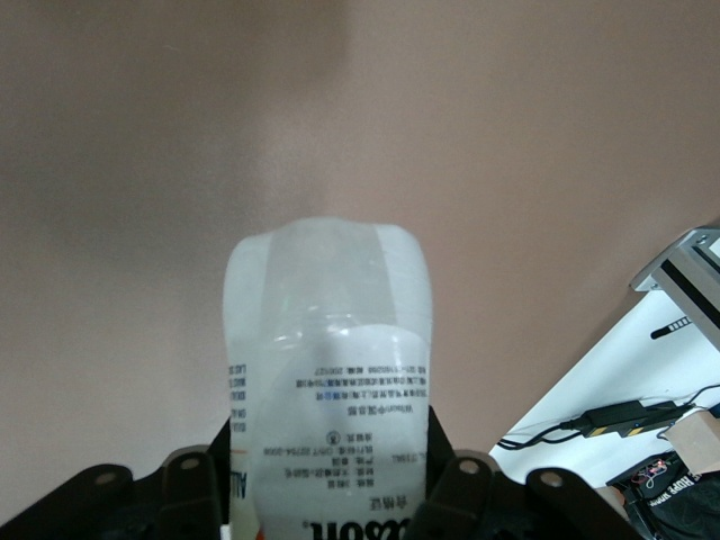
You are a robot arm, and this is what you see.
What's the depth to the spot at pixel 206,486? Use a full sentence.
The estimated depth of the spot at pixel 206,486 from the camera is 103 millimeters.
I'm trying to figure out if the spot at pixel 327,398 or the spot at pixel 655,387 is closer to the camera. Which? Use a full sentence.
Weighing the spot at pixel 327,398 against the spot at pixel 655,387 for camera distance, the nearer is the spot at pixel 327,398.
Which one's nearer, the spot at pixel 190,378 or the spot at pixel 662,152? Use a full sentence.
From the camera's viewpoint, the closer of the spot at pixel 190,378 and the spot at pixel 662,152 is the spot at pixel 662,152.
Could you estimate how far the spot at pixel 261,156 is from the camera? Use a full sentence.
The depth at the spot at pixel 261,156 is 236 millimeters.
